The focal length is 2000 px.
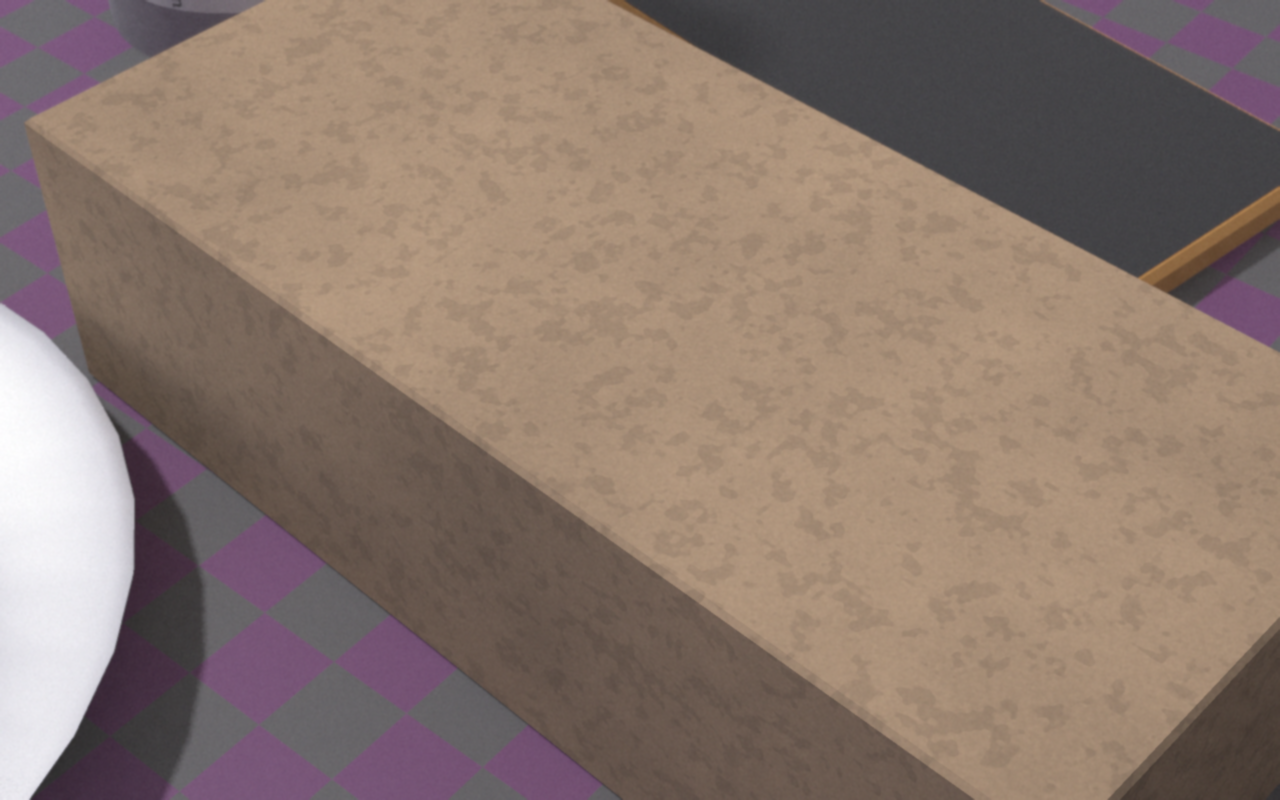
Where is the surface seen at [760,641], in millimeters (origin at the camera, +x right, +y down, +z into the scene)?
(15, 29, 243)

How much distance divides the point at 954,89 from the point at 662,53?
97 mm

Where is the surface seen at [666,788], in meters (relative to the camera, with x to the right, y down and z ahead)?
(0.004, 0.054, 0.280)

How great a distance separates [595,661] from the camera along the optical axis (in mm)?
276

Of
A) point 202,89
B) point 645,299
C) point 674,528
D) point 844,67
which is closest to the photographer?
point 674,528

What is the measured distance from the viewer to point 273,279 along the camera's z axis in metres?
0.291

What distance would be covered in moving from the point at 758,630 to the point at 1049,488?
0.046 meters

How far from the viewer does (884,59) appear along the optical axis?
16.42 inches

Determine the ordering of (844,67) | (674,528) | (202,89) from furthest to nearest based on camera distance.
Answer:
(844,67) > (202,89) > (674,528)

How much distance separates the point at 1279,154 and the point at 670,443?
183 millimetres

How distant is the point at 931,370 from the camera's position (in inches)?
10.91

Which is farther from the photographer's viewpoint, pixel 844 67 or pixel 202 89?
pixel 844 67

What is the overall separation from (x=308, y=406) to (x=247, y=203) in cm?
3.3

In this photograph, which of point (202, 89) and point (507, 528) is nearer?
point (507, 528)

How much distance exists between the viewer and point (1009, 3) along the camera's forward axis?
43.2cm

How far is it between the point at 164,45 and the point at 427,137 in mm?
134

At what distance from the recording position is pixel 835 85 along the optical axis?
0.410 metres

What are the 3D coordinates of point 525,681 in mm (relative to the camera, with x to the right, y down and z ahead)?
(-17, 41, 295)

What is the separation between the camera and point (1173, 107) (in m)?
0.404

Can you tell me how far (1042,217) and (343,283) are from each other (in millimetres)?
149

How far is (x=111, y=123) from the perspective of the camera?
12.58 inches

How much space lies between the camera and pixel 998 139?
0.397 meters

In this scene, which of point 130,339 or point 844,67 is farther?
point 844,67
